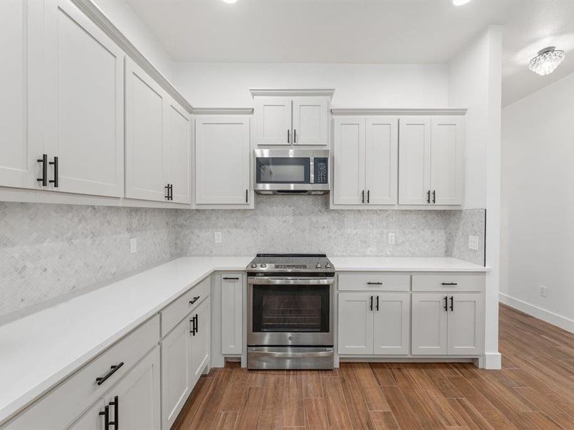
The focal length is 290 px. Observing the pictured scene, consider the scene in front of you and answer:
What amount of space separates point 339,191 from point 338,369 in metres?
1.68

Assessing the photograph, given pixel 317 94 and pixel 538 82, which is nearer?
pixel 317 94

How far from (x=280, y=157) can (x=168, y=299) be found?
5.50ft

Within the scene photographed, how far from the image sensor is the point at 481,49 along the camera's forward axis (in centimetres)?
262

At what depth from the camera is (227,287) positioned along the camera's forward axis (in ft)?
8.60

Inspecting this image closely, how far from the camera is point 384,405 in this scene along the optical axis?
208 cm

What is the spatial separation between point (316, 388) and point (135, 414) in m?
1.41

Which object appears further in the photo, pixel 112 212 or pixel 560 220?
pixel 560 220

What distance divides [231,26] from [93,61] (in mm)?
1555

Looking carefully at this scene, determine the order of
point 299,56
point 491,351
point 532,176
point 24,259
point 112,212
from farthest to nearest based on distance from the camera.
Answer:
point 532,176 > point 299,56 > point 491,351 > point 112,212 > point 24,259

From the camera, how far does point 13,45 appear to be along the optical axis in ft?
3.38

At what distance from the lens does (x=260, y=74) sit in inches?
127

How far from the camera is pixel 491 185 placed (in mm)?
2535

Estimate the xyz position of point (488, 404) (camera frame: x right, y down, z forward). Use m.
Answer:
(1.48, 1.39, 2.06)

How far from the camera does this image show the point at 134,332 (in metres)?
1.32

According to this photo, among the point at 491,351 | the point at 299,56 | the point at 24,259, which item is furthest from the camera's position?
the point at 299,56

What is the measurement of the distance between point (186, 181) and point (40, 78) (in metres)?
1.66

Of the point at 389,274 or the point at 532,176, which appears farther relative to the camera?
the point at 532,176

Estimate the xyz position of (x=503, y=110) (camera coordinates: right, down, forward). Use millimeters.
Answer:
(3314, -1610, 4303)

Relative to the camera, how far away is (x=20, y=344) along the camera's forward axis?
3.50 ft

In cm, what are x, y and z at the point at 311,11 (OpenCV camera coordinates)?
(21, -170, 238)

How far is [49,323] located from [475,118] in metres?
3.49

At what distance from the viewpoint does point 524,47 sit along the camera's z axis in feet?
9.20
